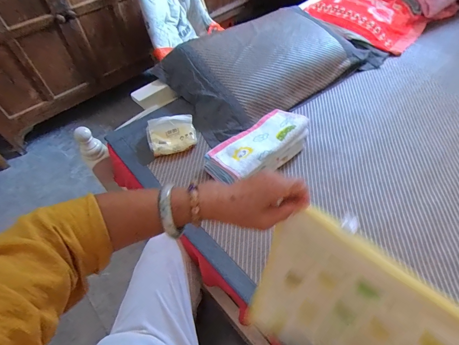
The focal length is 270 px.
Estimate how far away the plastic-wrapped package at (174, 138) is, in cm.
72.3
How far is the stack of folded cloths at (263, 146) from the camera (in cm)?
68.2
